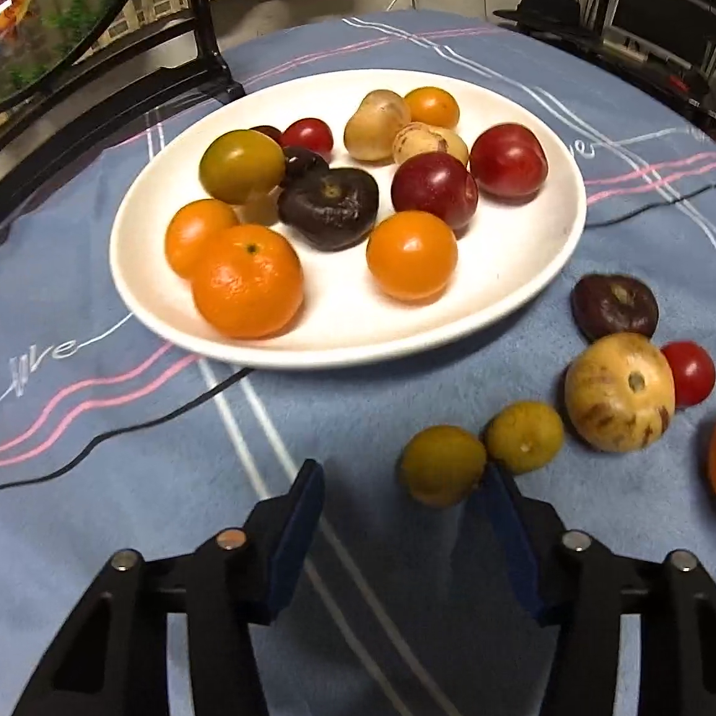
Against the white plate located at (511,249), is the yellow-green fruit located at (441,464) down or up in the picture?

down

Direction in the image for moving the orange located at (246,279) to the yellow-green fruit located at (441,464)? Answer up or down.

down

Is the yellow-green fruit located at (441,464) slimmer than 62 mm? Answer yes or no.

Yes.

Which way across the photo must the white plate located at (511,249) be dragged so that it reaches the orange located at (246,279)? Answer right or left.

left

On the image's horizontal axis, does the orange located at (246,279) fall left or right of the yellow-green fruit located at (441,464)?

left

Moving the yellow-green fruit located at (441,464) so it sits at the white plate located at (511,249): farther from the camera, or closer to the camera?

farther

